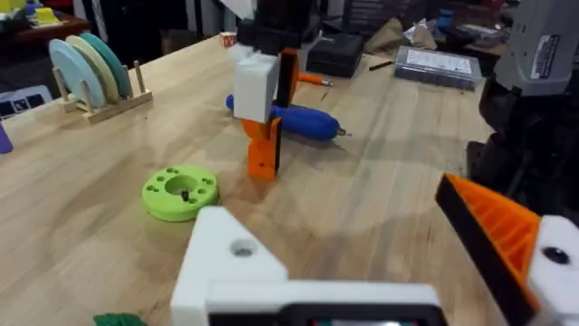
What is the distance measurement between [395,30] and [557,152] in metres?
1.220

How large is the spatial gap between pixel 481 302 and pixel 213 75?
643 mm

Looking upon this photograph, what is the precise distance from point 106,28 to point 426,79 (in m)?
2.510

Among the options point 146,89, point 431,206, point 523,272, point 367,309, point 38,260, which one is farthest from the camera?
point 146,89

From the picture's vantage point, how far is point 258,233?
373 mm

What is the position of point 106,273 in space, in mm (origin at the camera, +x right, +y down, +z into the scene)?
(-174, 104, 317)

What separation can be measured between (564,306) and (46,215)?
449mm

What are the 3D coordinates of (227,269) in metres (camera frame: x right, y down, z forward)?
(-0.022, 0.037, 0.120)

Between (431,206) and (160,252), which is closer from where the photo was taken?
(160,252)

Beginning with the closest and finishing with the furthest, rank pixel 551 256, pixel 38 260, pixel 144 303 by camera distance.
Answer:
pixel 551 256
pixel 144 303
pixel 38 260

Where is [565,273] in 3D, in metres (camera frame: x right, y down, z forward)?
(0.110, 0.042, 0.130)

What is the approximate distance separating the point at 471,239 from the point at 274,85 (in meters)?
0.244

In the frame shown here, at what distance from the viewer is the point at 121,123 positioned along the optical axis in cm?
54.6

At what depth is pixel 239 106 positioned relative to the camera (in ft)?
1.125

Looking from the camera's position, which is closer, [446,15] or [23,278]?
[23,278]

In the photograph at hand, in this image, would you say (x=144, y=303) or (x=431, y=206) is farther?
(x=431, y=206)

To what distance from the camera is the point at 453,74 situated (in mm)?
771

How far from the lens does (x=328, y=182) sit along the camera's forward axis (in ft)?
1.500

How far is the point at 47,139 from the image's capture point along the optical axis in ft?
1.624

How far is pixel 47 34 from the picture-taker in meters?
1.275

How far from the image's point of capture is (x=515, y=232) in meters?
0.157

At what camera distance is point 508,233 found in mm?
169

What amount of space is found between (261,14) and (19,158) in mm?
392
